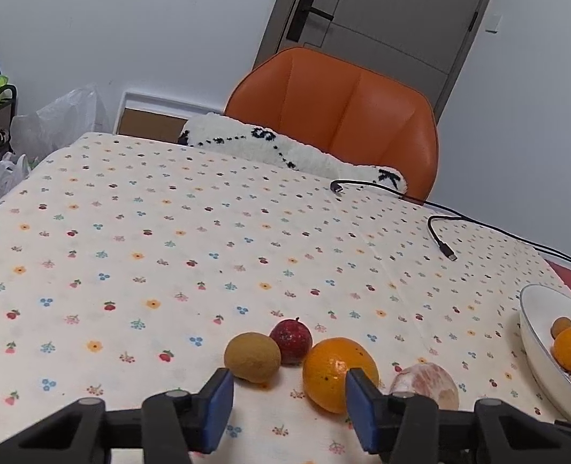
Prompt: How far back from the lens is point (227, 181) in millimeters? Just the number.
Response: 405

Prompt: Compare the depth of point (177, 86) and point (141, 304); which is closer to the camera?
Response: point (141, 304)

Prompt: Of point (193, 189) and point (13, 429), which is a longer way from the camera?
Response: point (193, 189)

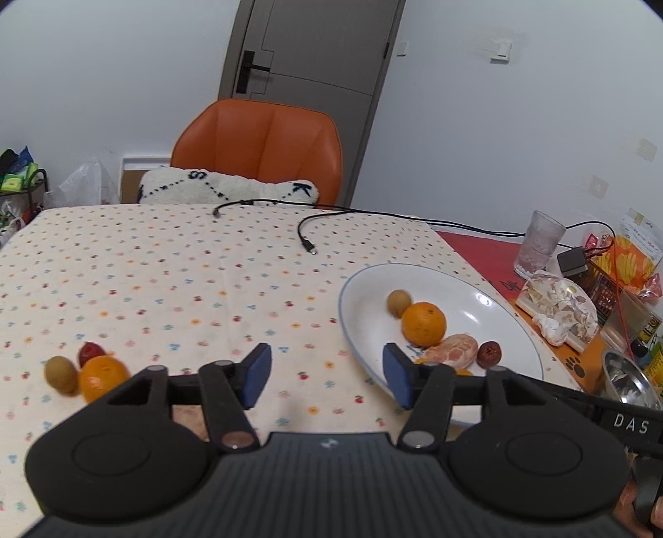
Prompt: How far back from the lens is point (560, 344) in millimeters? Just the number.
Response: 328

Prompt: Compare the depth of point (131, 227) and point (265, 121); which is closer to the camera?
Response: point (131, 227)

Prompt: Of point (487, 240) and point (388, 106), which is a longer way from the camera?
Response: point (388, 106)

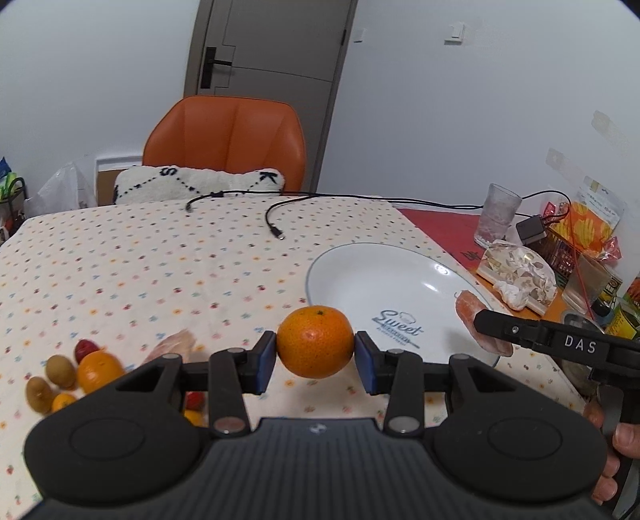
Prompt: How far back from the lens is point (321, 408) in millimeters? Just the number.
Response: 203

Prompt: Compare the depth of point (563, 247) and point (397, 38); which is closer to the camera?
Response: point (563, 247)

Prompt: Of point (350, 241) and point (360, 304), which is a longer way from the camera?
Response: point (350, 241)

